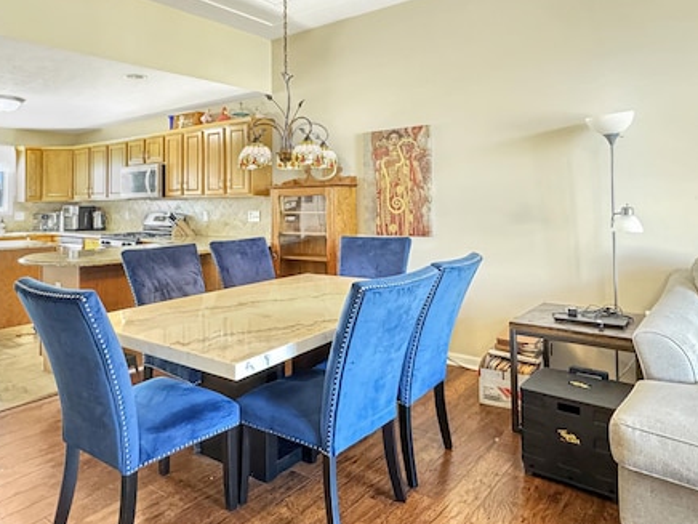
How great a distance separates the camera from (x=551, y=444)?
7.63 feet

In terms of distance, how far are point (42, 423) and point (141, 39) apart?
8.81ft

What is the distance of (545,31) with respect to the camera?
10.9 feet

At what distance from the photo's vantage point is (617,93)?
3100 mm

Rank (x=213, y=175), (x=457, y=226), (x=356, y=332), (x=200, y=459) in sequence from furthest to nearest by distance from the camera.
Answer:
(x=213, y=175)
(x=457, y=226)
(x=200, y=459)
(x=356, y=332)

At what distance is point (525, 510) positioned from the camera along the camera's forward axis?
6.98 ft

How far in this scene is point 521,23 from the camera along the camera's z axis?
3.39 m

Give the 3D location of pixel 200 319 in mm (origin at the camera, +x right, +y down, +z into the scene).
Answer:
(-636, 244, 2095)

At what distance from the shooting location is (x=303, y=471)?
2.37 m

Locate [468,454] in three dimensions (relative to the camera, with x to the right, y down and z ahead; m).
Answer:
(0.58, 0.95, 2.58)

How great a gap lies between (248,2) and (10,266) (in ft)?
10.6

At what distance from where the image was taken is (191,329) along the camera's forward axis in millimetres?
1922

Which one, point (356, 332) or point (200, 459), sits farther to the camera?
point (200, 459)

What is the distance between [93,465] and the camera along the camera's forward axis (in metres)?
2.36

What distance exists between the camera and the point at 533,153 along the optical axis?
3408mm

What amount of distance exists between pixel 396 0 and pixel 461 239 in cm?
191

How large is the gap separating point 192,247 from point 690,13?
3.21 m

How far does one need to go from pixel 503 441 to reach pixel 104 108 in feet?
16.1

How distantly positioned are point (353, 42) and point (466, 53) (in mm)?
1026

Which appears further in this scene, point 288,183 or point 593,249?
point 288,183

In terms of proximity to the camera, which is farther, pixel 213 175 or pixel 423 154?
pixel 213 175

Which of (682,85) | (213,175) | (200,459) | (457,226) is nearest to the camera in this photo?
(200,459)

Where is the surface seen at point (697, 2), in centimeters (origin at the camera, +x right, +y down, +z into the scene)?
(192, -144, 286)
